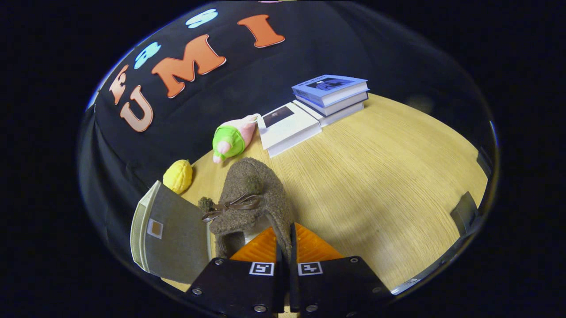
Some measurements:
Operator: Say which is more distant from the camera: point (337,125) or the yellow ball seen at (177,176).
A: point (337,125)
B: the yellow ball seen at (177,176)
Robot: B
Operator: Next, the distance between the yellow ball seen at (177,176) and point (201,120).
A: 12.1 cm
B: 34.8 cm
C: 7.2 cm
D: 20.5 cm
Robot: B
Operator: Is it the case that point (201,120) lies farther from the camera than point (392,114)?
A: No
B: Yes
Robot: B
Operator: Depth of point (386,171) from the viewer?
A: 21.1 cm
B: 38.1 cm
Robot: A
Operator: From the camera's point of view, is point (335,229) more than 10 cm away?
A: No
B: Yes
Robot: B
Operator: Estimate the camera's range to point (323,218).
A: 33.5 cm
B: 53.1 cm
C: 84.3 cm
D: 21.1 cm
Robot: D
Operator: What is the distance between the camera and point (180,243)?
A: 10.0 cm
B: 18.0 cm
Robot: B
